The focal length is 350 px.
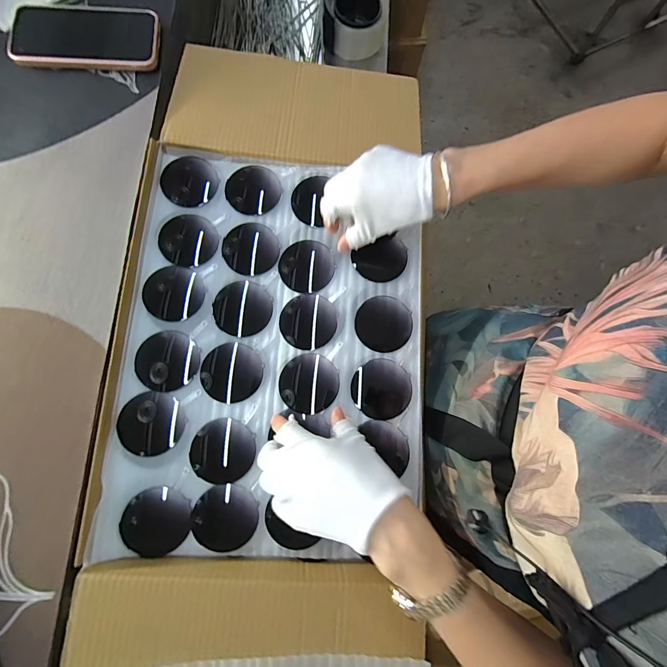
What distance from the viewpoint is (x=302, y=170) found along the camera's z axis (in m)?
0.43

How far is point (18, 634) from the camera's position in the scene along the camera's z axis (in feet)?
1.03

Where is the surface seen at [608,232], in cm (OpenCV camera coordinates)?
(105.6, -38.9, 136.1)

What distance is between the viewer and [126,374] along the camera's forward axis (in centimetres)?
36.8

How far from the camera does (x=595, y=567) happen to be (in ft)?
0.54

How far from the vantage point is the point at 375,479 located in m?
0.28

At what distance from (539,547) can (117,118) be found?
1.884 feet

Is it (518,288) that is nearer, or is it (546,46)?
(518,288)

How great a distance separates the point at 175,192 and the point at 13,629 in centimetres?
51.3

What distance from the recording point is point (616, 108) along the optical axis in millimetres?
306

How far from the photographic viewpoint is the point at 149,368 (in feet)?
1.54

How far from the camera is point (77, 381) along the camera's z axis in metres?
0.36

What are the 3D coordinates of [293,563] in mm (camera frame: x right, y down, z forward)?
(-40, 230, 355)

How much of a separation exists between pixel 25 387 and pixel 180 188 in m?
0.32

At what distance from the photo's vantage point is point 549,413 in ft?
0.68

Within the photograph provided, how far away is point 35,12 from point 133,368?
0.44m

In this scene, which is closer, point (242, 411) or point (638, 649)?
point (638, 649)

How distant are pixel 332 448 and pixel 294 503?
0.06 meters

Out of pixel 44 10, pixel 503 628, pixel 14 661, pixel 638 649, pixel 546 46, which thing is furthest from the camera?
pixel 546 46

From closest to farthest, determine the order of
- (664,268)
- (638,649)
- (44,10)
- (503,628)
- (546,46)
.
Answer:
(638,649), (664,268), (503,628), (44,10), (546,46)

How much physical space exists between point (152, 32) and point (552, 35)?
191.2 cm

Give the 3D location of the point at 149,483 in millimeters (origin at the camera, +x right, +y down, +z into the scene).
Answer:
(-184, 149, 353)

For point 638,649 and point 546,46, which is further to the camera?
point 546,46
